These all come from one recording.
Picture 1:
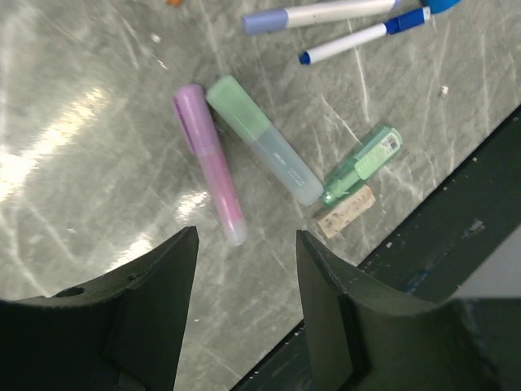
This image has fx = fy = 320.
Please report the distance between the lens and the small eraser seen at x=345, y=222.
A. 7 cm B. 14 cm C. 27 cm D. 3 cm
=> C
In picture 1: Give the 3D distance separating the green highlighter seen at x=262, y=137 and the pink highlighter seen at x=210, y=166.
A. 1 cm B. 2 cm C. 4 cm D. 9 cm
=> C
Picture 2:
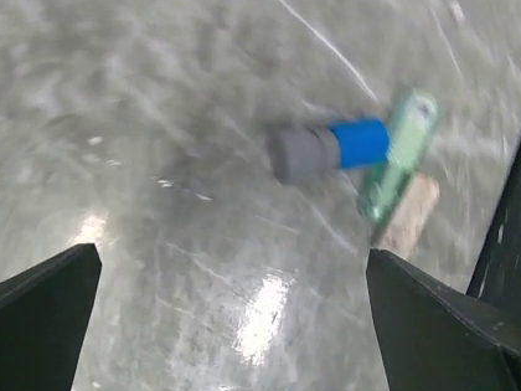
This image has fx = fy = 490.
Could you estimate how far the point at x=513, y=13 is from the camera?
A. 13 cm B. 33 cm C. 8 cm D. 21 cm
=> B
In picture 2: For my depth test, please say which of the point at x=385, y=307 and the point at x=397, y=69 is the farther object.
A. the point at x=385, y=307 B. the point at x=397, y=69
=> B
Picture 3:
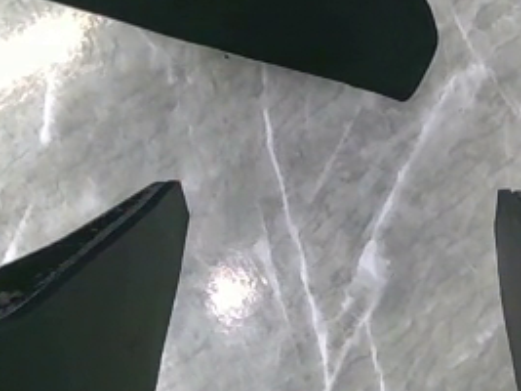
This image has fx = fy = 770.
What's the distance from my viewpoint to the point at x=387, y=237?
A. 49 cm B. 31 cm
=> B
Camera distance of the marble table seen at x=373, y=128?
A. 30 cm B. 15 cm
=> A
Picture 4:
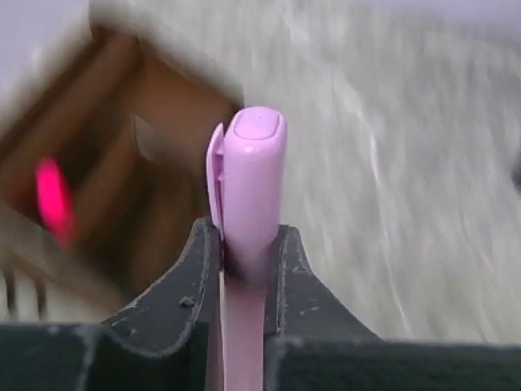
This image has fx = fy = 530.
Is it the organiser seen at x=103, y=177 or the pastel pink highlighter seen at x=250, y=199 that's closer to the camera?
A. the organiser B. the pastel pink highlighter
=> B
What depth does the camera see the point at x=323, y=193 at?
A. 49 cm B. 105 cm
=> A
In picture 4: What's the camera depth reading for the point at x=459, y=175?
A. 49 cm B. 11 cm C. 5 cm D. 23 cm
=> A
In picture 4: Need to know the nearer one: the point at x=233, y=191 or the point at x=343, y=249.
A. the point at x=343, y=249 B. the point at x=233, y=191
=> B
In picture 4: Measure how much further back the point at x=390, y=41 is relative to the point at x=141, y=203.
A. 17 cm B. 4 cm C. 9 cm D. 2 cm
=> A
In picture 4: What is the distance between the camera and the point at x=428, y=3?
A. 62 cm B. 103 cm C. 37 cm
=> A
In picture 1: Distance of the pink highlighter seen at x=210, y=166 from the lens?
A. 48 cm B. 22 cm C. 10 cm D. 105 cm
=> B
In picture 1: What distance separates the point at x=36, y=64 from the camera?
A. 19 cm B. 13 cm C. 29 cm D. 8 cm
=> A
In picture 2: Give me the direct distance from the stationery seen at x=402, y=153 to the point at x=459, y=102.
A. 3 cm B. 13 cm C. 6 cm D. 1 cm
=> C
